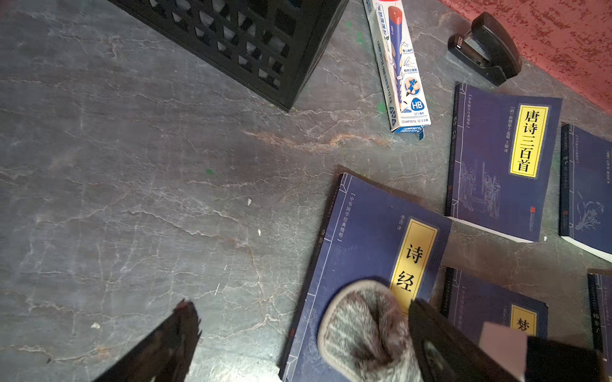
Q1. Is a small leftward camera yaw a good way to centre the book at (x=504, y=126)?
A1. No.

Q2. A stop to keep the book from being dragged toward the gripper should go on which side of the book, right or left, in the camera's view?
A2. Left.

